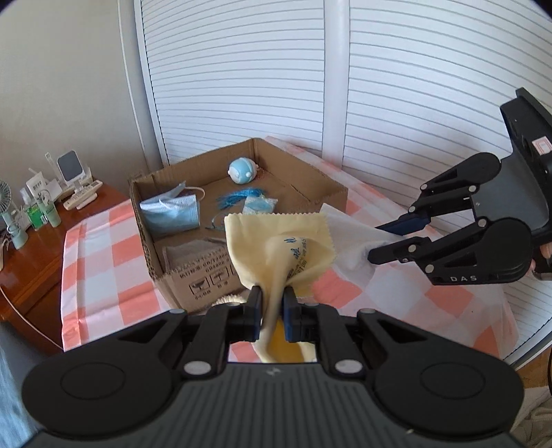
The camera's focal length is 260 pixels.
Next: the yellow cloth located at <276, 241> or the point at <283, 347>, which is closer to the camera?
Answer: Closer: the point at <283, 347>
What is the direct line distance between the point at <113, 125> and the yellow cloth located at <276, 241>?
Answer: Straight line: 97.7 cm.
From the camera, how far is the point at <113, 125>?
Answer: I'd estimate 79.9 cm.
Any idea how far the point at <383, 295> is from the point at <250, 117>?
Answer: roughly 58.0 cm
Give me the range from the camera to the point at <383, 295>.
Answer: I'd say 28.1 cm.
